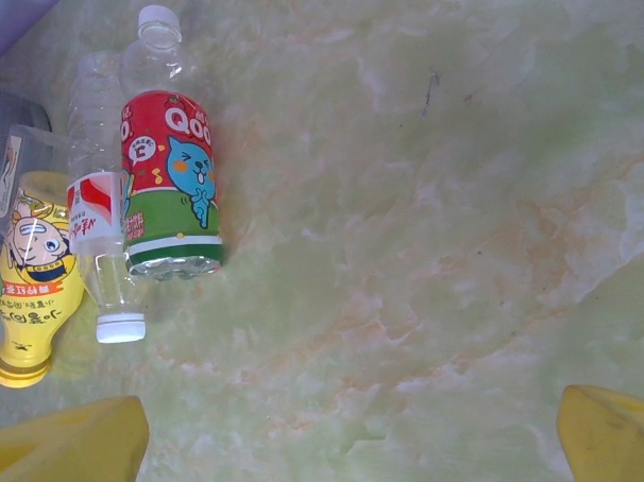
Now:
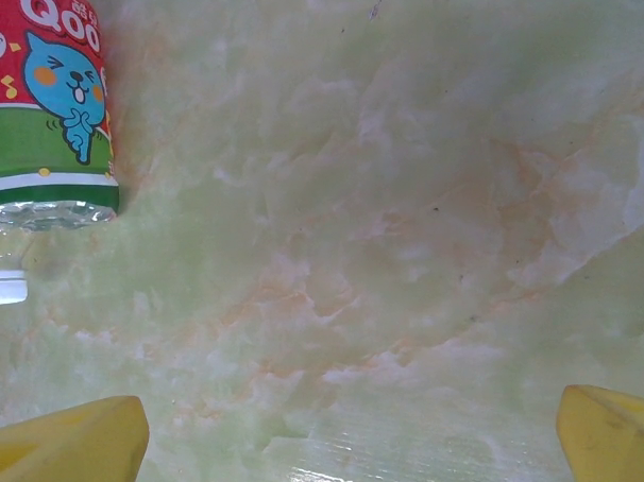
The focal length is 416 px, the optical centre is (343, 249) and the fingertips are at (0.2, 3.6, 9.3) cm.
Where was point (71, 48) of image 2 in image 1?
[195, 145]
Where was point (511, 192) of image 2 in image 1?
[535, 238]
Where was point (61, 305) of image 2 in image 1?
[168, 343]
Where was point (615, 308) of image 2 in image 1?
[621, 319]
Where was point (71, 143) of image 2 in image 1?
[196, 213]
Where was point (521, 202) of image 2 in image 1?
[543, 244]
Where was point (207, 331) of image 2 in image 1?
[297, 357]
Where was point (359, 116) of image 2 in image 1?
[416, 186]
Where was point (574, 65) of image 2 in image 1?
[573, 147]
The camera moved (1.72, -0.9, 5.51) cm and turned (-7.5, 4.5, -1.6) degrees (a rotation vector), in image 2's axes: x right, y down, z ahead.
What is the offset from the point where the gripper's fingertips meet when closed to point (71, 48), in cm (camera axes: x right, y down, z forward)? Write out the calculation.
Same point in image 1: (195, 145)
Lens distortion: small
Without the rotation = (195, 145) rotated by (7.5, -4.5, 1.6) degrees = (153, 75)
Disparity in x = 153 - 71 = 82 px
Pixels from centre = 153 - 343 = -190 px
Depth = (focal length * move right - pixels from centre * move ahead) / disparity = (416 * 1.72 - (-190) * 5.51) / 82 = (715.52 - (-1046.9)) / 82 = 1762.42 / 82 = 21.5 cm
Right of the camera ~ -14.2 cm
Down from the camera ~ -10.6 cm
Offset = (right, down, depth) - fingertips = (-14.2, -10.6, 21.5) - (0.2, 3.6, 9.3) = (-14.4, -14.2, 12.2) cm
Between the fingers? no
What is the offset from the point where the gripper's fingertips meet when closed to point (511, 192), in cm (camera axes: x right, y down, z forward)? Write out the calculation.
Same point in image 1: (535, 238)
Lens distortion: small, but the shift is too small to rely on once the turn is undone
Depth by eye ~ 14.0 cm
Right of the camera = (x - centre x) * depth / focal length = (511 - 343) * 14.0 / 416 = 5.7 cm
Down from the camera = (y - centre y) * depth / focal length = (192 - 249) * 14.0 / 416 = -1.9 cm
Offset = (right, down, depth) - fingertips = (5.7, -1.9, 14.0) - (0.2, 3.6, 9.3) = (5.5, -5.5, 4.7) cm
Between the fingers? no
